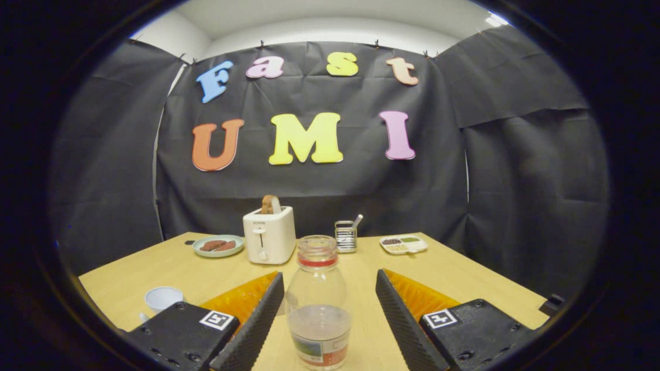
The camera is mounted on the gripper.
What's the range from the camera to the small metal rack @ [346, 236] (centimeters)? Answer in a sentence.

The small metal rack @ [346, 236] has a depth from the camera of 61 centimeters.

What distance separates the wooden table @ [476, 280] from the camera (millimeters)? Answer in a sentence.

The estimated depth of the wooden table @ [476, 280] from the camera is 305 millimeters.

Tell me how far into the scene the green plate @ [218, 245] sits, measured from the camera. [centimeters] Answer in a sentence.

The z-distance from the camera to the green plate @ [218, 245] is 58 centimeters.

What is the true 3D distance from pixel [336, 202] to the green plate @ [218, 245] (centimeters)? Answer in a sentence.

The green plate @ [218, 245] lies at a distance from pixel [336, 202] of about 53 centimeters.

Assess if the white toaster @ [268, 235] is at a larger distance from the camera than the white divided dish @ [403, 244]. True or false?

False.

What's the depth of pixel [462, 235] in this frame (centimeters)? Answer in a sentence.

Pixel [462, 235] has a depth from the camera of 87 centimeters.

